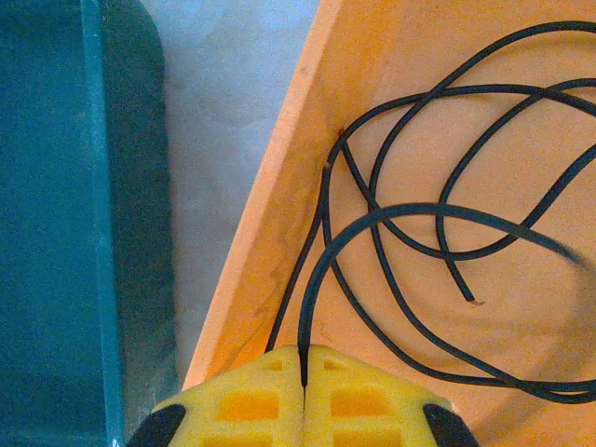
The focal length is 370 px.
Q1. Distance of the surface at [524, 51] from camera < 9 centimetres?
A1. nope

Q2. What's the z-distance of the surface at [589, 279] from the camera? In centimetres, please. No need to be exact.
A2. 15 centimetres

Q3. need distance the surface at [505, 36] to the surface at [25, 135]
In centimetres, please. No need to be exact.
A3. 22 centimetres

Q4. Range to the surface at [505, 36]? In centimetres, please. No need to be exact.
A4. 14 centimetres

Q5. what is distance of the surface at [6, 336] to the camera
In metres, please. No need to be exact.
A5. 0.19 metres

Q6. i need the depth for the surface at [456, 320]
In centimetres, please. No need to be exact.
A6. 16 centimetres

